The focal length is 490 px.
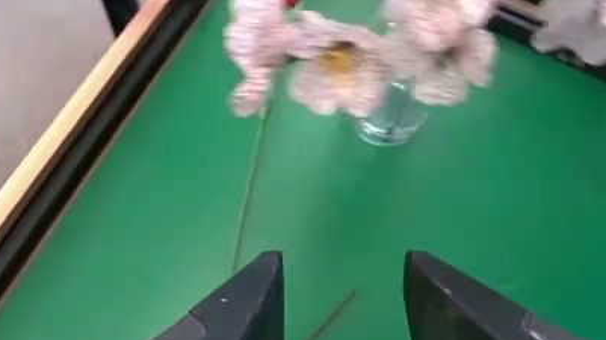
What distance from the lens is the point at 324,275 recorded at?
0.35 metres

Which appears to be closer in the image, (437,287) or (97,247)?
(437,287)

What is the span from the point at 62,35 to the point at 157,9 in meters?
1.12

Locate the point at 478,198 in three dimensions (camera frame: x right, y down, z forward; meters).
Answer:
(0.138, 0.023, 0.384)

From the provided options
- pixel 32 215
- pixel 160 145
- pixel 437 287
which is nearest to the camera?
pixel 437 287

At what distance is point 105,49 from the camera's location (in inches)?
52.74

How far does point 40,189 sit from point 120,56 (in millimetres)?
116

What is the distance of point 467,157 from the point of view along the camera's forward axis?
0.40 meters

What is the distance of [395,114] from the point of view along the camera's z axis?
1.196ft

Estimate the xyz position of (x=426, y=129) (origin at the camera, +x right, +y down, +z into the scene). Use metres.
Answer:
(0.101, -0.033, 0.403)

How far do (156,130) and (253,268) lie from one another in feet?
0.99

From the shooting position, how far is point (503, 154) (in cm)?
40.2

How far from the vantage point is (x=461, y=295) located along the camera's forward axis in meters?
0.08

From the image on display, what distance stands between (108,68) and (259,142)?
0.13m

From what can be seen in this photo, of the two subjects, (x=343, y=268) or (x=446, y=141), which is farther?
(x=446, y=141)

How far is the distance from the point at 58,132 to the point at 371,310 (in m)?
0.26

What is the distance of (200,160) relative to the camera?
36.9cm

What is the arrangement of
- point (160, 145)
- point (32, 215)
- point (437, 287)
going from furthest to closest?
1. point (160, 145)
2. point (32, 215)
3. point (437, 287)

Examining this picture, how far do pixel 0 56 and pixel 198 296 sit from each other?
1278mm

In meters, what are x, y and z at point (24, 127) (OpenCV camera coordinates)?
(-0.703, -0.106, 1.229)

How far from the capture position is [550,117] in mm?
421

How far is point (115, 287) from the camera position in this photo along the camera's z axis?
326mm
